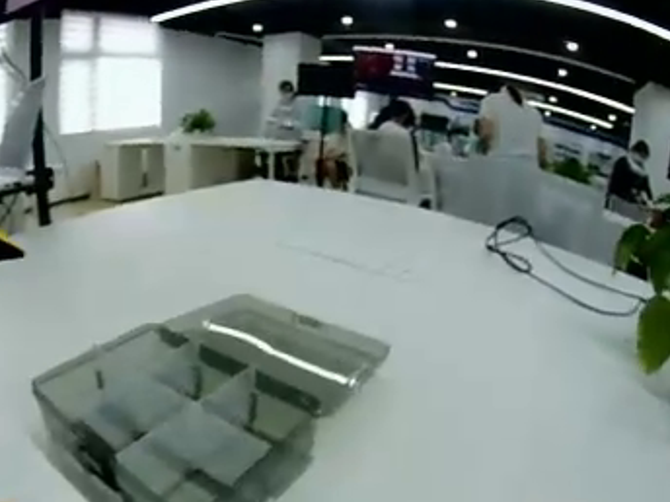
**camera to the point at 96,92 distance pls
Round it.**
About 167 in

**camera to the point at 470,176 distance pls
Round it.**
About 47 in

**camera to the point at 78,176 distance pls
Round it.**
About 167 in

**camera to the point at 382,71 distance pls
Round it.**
About 107 in

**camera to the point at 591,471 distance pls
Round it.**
About 10 in

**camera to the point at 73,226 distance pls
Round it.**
About 29 in

